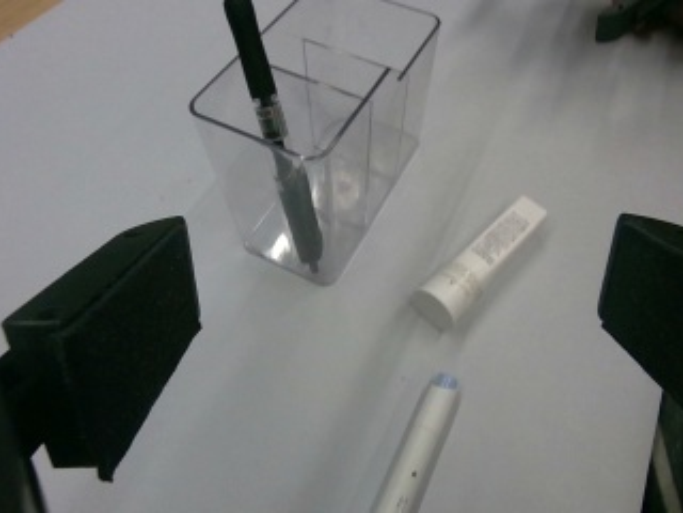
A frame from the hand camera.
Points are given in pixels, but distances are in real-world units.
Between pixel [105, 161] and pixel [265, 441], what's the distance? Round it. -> 0.21 metres
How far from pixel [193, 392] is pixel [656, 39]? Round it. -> 0.43 metres
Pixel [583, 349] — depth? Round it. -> 0.23 metres
